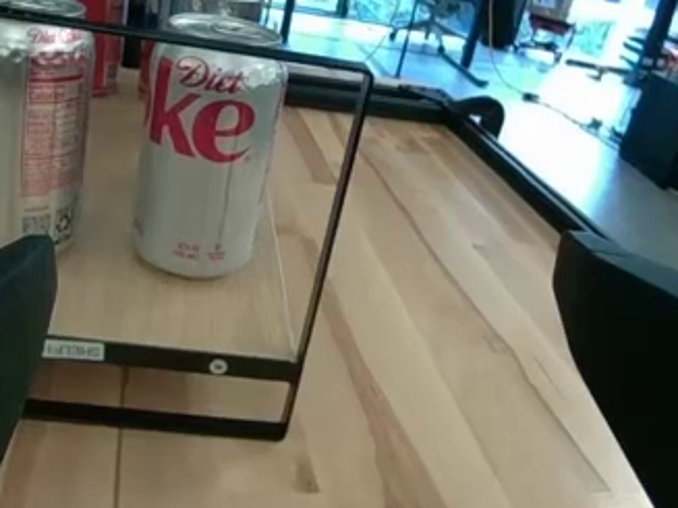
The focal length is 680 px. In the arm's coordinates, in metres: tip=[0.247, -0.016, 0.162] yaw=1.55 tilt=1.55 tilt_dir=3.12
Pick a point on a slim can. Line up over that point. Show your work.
Slim can: at (19, 63)
Where the gripper would land: below the picture
Error right in the picture: about -0.106 m
Error up in the picture: about 0.182 m
Picture right, in the arm's axes = (cos(yaw), sin(yaw)) = (cos(1.55), sin(1.55)) = (0.021, 1.000)
Picture up, in the arm's axes = (-sin(yaw), cos(yaw)) = (-1.000, 0.021)
Move = error right * picture right + error up * picture up = -0.106 * (0.021, 1.000) + 0.182 * (-1.000, 0.021) = (-0.184, -0.102) m
Goal = tip + move = (0.247, -0.016) + (-0.184, -0.102) = (0.063, -0.118) m
Distance to move = sqrt((-0.184)^2 + (-0.102)^2) = 0.210 m
Lined up already (within 0.02 m)? 0.210 >= 0.02, so no
